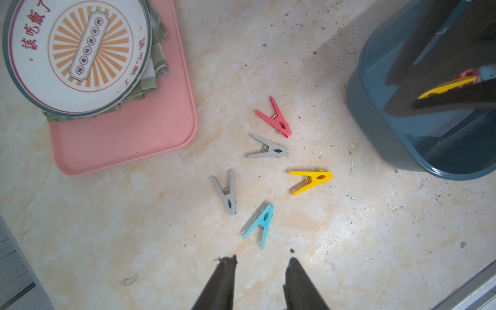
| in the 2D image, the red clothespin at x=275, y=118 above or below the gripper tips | Above |
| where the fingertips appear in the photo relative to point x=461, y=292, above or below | Above |
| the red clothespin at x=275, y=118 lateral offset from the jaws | Right 0.030 m |
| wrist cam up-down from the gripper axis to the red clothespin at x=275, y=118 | Up 0.032 m |
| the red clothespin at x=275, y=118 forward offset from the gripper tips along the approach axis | 0.174 m |
